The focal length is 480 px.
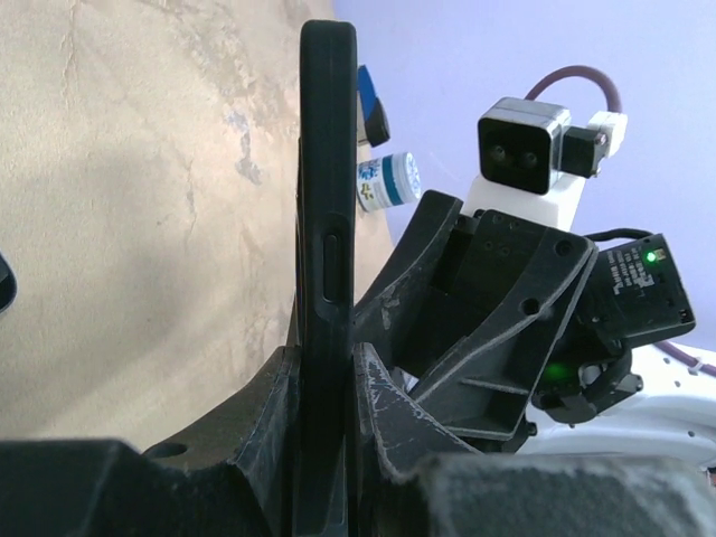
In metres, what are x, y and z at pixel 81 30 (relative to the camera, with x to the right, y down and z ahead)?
(-0.141, -0.121, 0.242)

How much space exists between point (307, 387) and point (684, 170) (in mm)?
681

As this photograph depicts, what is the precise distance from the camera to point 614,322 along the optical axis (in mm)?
281

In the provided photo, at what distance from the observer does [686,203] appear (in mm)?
628

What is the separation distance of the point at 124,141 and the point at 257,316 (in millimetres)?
147

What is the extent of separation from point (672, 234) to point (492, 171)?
52.0 cm

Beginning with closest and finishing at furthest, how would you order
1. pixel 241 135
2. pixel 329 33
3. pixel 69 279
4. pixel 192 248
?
pixel 329 33 → pixel 69 279 → pixel 192 248 → pixel 241 135

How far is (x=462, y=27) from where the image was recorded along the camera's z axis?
64.9 cm

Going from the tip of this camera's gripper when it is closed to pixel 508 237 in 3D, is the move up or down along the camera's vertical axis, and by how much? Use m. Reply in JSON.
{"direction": "up", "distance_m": 0.042}

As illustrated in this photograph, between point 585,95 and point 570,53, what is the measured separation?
5.8 centimetres

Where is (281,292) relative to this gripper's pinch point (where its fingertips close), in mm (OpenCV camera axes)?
(-53, -7, 239)

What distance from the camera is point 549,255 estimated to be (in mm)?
219

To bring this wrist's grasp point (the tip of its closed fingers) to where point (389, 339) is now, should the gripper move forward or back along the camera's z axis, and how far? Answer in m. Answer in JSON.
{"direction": "forward", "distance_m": 0.092}

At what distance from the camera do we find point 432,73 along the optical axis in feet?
2.217

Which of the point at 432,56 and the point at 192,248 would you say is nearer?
the point at 192,248

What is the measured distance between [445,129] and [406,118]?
59 millimetres

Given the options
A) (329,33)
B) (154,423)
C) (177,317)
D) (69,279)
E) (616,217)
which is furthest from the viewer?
(616,217)

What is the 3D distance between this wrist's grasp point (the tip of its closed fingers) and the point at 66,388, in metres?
0.127

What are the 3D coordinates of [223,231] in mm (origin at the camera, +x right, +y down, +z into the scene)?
(-92, -25, 326)

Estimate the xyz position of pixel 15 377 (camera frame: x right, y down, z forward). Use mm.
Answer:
(-132, 42, 181)

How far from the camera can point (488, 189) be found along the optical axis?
26.8cm

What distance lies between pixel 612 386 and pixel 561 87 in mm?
455

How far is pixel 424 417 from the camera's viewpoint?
0.087 metres

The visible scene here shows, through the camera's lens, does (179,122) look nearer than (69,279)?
No

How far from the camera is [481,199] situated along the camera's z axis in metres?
0.269

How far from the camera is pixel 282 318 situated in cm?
38.0
